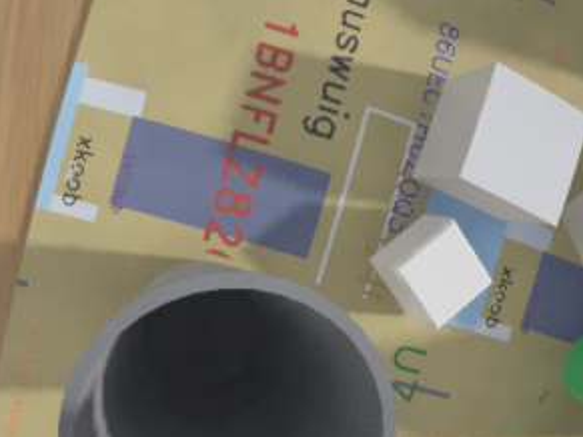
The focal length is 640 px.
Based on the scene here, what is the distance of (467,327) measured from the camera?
0.249 meters

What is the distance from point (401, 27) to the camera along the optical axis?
0.782ft

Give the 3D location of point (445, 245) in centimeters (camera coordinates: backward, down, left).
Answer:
(-21.6, 0.8, -5.3)

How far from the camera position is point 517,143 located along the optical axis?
0.672 feet

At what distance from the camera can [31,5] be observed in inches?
8.39

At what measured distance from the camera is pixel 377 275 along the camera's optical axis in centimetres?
24.1

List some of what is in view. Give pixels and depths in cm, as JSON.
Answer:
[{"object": "block", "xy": [431, 269], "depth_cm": 21.5}, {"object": "cup", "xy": [227, 413], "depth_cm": 20.0}, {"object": "cube", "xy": [503, 145], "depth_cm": 20.4}]

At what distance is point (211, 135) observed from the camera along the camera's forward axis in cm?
22.6

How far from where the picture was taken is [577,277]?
25.9cm

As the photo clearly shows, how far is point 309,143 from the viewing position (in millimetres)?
233
